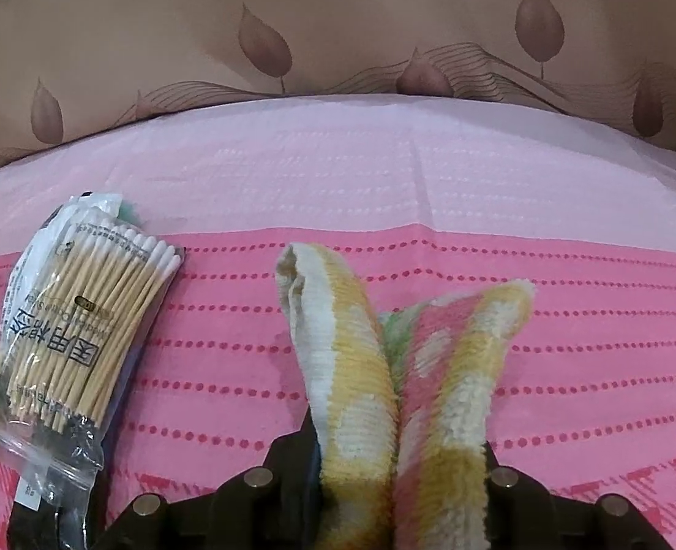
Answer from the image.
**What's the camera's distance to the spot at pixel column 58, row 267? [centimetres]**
13.9

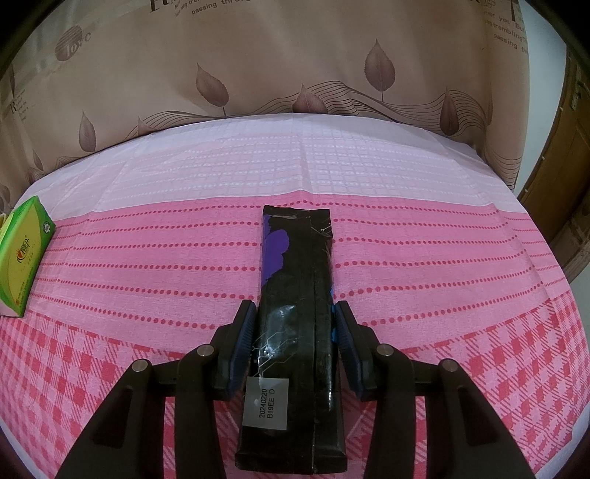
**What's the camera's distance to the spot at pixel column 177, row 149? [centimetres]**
25.7

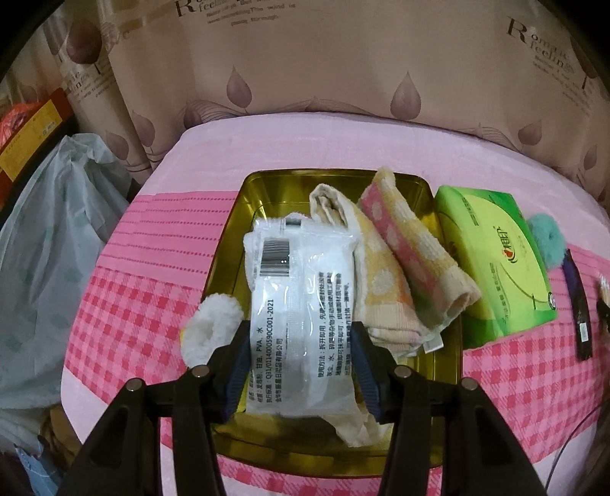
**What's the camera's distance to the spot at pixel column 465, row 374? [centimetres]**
14.3

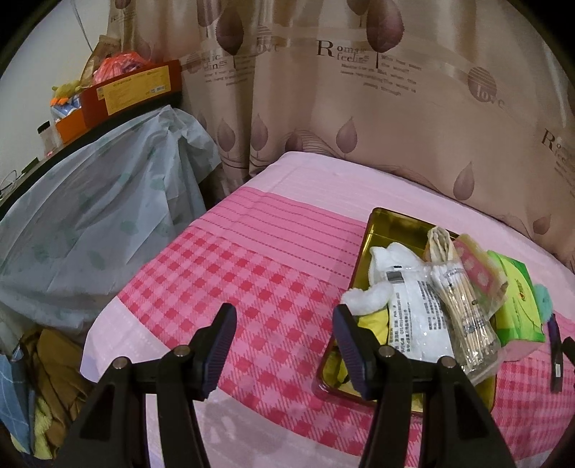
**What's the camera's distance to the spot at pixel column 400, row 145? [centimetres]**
38.0

